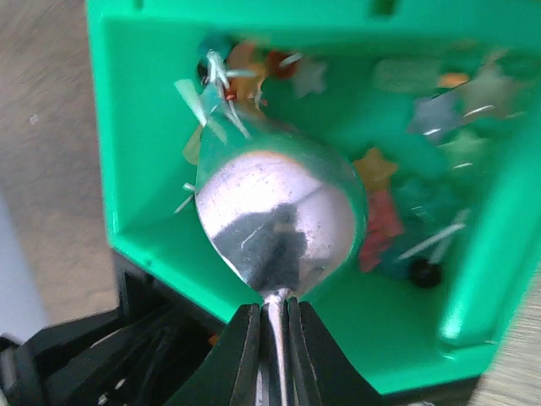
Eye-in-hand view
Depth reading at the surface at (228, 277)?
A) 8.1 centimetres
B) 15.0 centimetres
B
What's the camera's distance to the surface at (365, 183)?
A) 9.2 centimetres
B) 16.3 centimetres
B
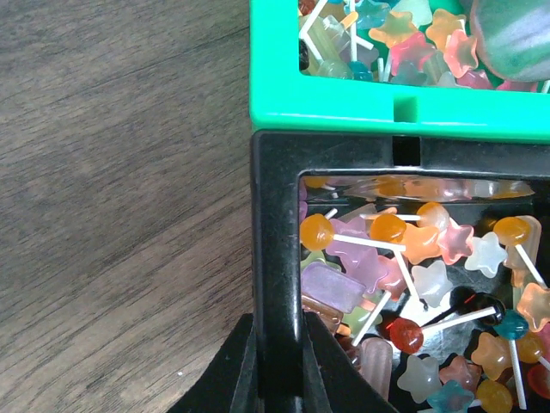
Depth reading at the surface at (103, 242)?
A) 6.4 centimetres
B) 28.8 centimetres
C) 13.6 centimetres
C
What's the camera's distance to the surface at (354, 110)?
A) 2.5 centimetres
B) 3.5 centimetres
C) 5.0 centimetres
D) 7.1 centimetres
D
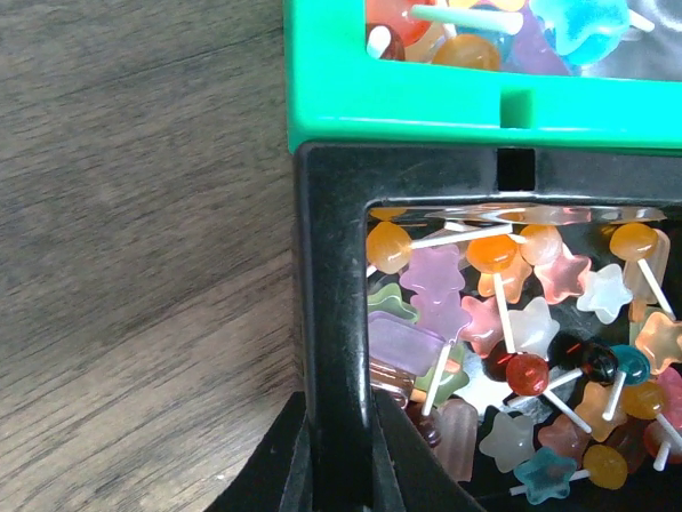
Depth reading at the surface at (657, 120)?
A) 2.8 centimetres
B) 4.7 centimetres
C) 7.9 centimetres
C
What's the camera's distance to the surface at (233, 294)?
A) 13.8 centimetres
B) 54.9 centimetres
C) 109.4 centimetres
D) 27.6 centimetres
A
